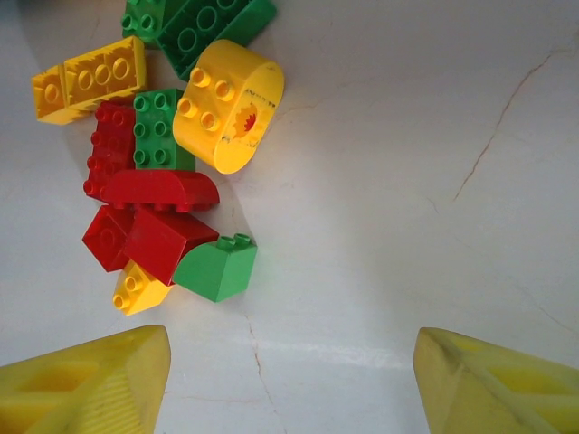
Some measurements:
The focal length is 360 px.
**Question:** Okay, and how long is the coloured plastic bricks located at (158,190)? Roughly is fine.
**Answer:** about 0.07 m

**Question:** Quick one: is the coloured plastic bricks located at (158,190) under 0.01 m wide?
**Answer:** no

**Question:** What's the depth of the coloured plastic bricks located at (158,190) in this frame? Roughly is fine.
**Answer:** about 0.20 m

